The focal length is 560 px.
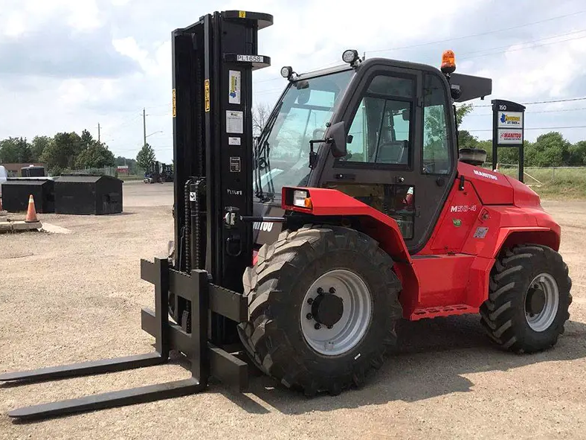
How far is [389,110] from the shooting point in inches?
195

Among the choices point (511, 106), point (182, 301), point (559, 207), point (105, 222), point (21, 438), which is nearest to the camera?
point (21, 438)

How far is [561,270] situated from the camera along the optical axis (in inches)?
225

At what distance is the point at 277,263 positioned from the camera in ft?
13.2

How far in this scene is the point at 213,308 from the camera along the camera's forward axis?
423 cm

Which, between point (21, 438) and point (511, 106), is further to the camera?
point (511, 106)

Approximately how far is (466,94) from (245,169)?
8.84 feet

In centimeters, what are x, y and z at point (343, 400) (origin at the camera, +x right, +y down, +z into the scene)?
(37, 133, 415)

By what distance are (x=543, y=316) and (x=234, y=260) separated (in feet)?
10.8

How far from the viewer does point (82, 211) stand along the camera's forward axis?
19047mm

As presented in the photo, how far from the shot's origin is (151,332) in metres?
5.09

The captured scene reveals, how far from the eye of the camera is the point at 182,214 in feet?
16.8

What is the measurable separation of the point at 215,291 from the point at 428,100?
8.79ft

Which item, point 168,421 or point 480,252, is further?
point 480,252

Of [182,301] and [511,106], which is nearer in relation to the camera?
[182,301]

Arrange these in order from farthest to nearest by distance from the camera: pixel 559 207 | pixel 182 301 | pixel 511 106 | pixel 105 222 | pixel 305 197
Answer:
1. pixel 559 207
2. pixel 105 222
3. pixel 511 106
4. pixel 182 301
5. pixel 305 197

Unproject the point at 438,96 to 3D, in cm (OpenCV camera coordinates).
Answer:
(137, -117, 533)

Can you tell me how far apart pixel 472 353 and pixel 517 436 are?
1.84 meters

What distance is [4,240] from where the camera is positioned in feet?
42.4

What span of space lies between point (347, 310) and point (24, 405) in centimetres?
246

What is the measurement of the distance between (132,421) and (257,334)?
3.24 feet

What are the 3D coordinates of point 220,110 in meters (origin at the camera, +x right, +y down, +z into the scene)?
(-0.58, -0.88, 4.55)

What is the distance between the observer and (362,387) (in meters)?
4.40
